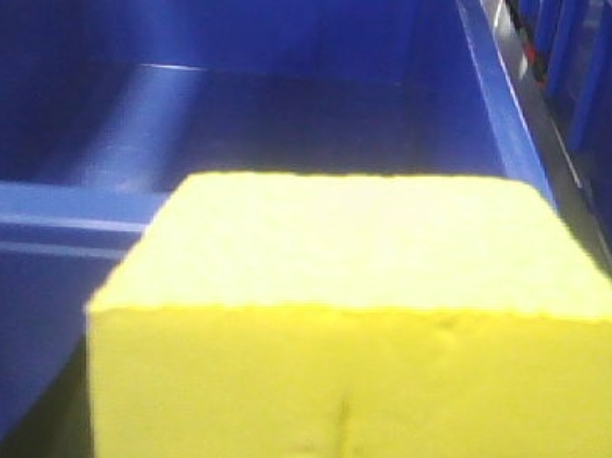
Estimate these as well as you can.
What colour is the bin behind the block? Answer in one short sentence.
The bin is blue.
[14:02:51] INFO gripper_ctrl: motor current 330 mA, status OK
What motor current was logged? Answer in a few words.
330 mA
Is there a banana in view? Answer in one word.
No
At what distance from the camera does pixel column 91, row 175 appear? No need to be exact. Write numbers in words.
sixty centimetres
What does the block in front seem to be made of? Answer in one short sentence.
It seems to be made of foam.
